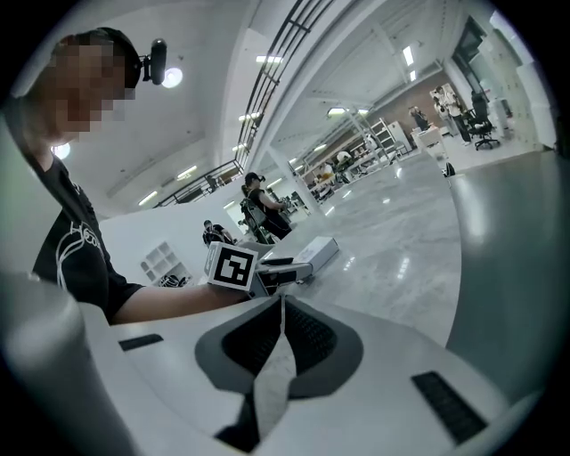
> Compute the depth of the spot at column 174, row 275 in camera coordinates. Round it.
about 262 centimetres
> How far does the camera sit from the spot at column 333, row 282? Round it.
about 23 centimetres
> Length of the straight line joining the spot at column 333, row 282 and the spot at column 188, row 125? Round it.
about 670 centimetres
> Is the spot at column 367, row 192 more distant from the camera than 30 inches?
no
